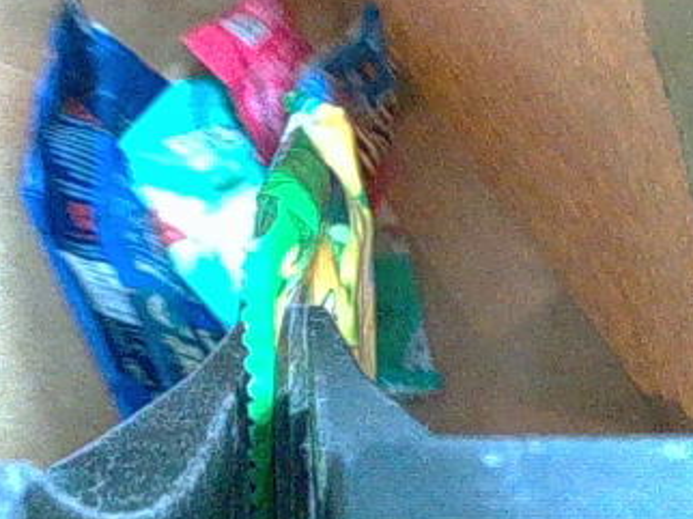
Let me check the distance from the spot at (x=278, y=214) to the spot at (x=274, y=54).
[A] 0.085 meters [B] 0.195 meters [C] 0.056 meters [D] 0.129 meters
B
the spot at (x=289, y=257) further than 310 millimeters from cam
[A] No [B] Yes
A
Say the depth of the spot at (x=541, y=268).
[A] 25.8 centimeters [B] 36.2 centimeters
B
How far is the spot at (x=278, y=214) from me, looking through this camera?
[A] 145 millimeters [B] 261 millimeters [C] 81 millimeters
A
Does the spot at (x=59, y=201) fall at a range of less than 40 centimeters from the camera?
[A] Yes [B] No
A
